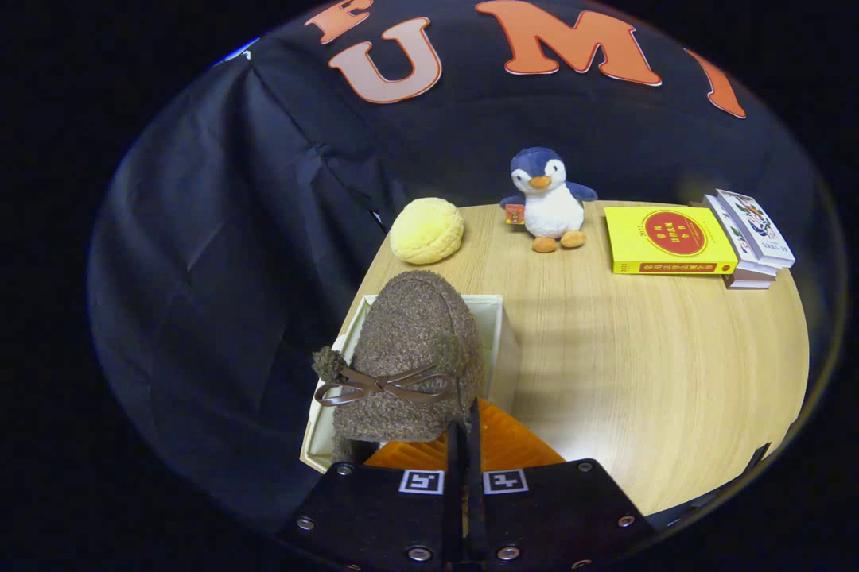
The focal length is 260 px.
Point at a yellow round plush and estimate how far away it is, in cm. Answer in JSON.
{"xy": [426, 230], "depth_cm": 50.3}
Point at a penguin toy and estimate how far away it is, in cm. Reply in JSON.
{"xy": [550, 198], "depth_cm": 43.8}
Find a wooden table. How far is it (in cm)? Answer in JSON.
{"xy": [649, 373], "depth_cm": 31.4}
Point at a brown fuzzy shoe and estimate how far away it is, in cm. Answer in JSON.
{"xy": [413, 349], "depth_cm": 13.9}
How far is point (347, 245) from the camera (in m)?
0.903
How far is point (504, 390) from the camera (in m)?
0.287
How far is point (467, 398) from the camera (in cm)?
12.6
